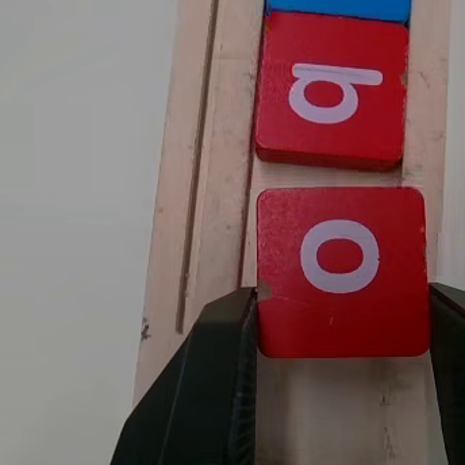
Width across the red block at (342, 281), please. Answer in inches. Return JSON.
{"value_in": 1.1}

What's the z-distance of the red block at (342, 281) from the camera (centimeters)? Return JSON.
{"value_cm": 9.3}

